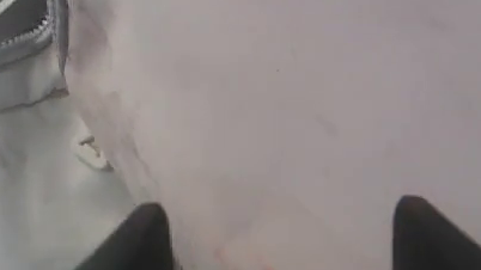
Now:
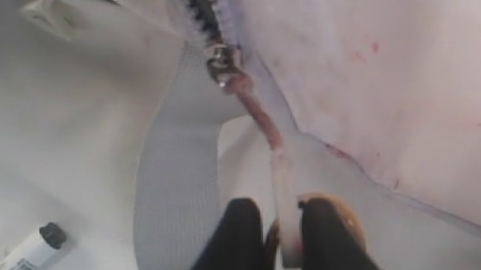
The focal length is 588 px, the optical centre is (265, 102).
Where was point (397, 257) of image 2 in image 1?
out of view
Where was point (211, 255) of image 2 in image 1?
on the gripper
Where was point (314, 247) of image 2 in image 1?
on the gripper
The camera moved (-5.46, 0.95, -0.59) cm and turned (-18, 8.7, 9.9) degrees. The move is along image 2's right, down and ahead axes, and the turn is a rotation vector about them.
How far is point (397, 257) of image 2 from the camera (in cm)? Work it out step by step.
Same point in image 1: out of view, so can't triangulate
Depth ≈ 26.8 cm
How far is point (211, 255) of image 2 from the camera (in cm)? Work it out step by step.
Same point in image 1: it moves with the camera, so can't triangulate
Depth ≈ 9.3 cm
